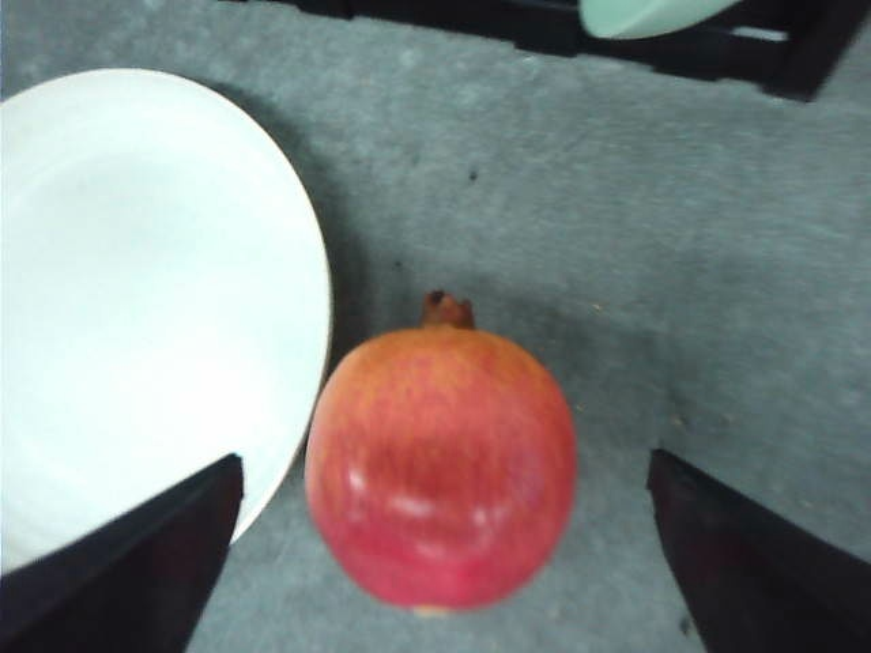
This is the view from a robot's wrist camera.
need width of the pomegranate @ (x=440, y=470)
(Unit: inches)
2.9 inches
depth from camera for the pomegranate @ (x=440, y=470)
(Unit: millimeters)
144 millimeters
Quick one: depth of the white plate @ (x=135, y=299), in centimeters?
24.8 centimeters
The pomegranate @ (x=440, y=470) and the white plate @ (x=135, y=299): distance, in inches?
6.6 inches
